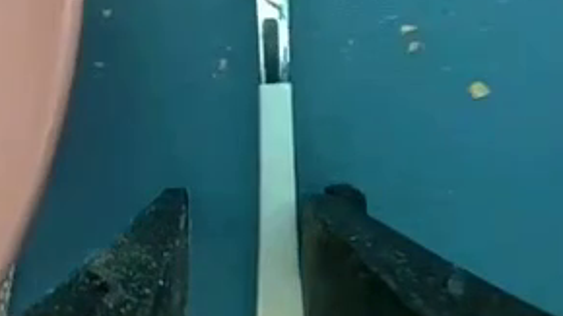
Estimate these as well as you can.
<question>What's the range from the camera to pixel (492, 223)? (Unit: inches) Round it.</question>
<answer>5</answer>
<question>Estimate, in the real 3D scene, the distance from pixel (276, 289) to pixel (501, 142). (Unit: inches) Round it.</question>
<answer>2</answer>
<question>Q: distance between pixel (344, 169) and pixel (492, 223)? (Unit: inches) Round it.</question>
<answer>1</answer>
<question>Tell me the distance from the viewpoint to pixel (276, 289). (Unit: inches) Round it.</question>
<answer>4</answer>
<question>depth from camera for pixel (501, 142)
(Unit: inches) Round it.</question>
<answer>5</answer>
